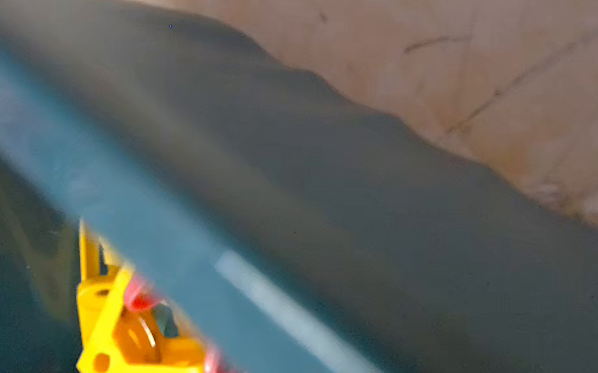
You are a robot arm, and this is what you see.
Of the two, the spot at pixel (387, 25) and the spot at pixel (170, 371), the one nearest the camera is the spot at pixel (387, 25).
Of the spot at pixel (127, 342) and the spot at pixel (466, 47), the camera is farther from the spot at pixel (127, 342).
The picture puts the spot at pixel (397, 91) at a depth of 8.1 cm.
Measured from the camera, the farther of the spot at pixel (301, 30) and the spot at pixel (52, 350) is the spot at pixel (52, 350).
The segment joining the spot at pixel (387, 25) and the spot at pixel (301, 30) has a length of 1.8 cm.
